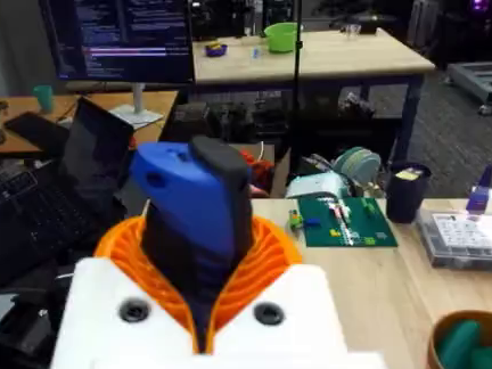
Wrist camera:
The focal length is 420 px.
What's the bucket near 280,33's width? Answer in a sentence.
The width across the bucket near 280,33 works out to 0.16 meters.
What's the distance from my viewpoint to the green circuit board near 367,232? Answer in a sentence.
As far as I can tell, the green circuit board near 367,232 is 0.79 meters from the camera.
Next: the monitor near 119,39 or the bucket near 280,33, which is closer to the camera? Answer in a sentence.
In the depth comparison of the monitor near 119,39 and the bucket near 280,33, the closer one is the monitor.
